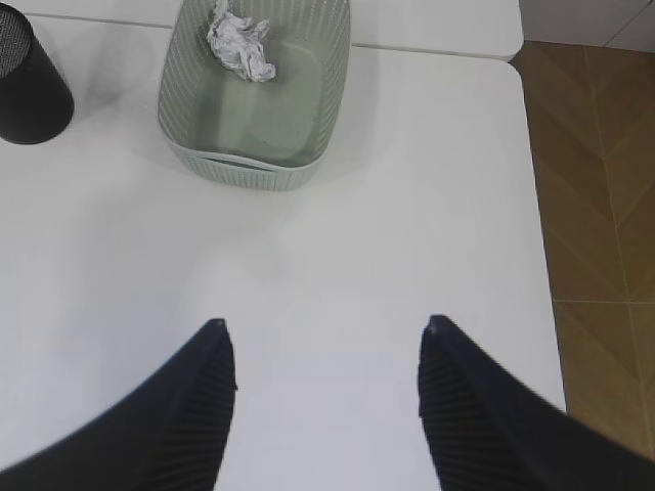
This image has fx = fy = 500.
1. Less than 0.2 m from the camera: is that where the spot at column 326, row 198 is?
No
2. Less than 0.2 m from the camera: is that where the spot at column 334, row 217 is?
No
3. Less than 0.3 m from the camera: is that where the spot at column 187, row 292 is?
No
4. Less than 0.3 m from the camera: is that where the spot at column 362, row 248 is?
No
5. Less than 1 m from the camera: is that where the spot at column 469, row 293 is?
Yes
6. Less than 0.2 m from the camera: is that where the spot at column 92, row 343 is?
No
